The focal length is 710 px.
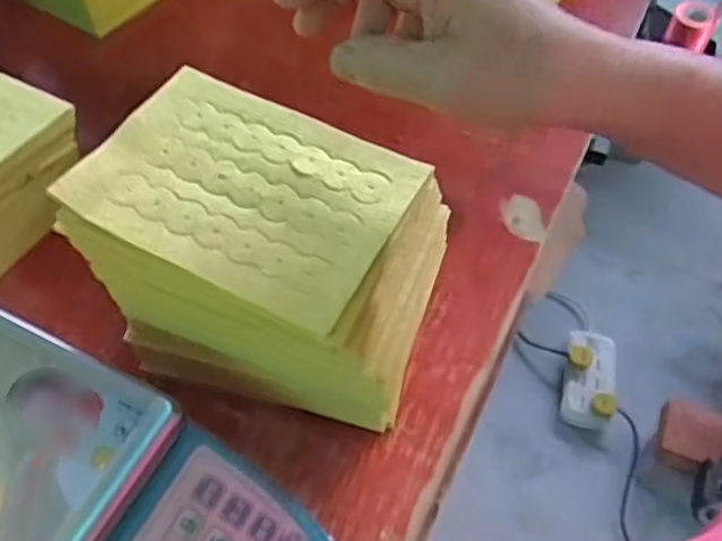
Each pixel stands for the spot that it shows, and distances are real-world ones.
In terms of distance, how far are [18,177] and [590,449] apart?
1182mm

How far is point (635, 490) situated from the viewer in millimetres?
1307

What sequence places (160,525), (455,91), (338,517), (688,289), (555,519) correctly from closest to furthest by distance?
(455,91)
(160,525)
(338,517)
(555,519)
(688,289)

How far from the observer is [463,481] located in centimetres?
128.2

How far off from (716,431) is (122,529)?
1.127 metres

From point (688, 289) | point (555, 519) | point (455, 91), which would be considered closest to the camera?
point (455, 91)

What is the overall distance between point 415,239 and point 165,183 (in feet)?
0.439

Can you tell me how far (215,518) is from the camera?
0.346 meters

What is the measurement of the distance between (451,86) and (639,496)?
1.218 metres

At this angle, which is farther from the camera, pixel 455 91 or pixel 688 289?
pixel 688 289

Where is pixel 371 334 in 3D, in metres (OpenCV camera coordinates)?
(0.005, 0.031, 0.345)

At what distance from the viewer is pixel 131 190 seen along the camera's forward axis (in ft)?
1.186

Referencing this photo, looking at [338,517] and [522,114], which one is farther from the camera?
[338,517]

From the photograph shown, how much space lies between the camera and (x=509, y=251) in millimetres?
525

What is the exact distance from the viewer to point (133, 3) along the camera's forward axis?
650 millimetres

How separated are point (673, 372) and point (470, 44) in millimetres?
1371

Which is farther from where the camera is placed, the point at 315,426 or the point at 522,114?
the point at 315,426

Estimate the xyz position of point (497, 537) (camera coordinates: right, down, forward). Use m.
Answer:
(0.240, 0.469, 1.245)

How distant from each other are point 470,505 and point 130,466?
1.036m

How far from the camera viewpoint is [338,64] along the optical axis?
317mm

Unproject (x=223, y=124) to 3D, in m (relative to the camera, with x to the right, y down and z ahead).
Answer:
(-0.075, -0.080, 0.388)

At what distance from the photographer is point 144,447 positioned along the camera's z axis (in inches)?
12.96

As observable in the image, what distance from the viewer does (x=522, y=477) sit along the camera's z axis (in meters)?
1.311
